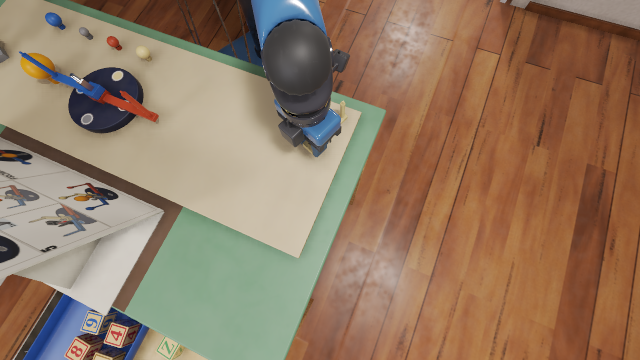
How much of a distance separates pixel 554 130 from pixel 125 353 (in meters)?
1.838

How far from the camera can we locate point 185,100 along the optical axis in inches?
22.65

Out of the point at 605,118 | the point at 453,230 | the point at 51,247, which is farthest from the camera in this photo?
the point at 605,118

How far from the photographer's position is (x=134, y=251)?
1.644ft

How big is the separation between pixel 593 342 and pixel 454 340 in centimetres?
54.0

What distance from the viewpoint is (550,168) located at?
1317 millimetres

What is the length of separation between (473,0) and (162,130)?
6.025 feet

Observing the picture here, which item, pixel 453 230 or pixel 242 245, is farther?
pixel 453 230

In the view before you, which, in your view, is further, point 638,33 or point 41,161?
point 638,33

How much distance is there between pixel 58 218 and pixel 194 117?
27.0 cm

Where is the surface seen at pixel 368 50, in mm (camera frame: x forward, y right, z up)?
(1548, 267, 712)

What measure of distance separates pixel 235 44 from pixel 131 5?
1.005 meters

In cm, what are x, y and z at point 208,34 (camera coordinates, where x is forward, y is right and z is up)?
(163.3, -64.7, 84.4)

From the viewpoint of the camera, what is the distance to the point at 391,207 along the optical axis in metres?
1.304

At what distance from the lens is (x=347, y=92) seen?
148.2 cm

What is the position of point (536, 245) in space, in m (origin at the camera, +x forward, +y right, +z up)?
(1.227, 0.944, -0.285)

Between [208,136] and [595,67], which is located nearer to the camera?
[208,136]

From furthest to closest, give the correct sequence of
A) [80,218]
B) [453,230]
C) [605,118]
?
[605,118] > [453,230] > [80,218]

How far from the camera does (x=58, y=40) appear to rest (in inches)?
25.01

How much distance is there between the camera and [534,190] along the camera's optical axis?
50.90 inches

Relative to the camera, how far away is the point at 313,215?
49.7cm

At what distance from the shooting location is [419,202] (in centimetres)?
130.4

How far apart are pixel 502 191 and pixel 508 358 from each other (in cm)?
68.6
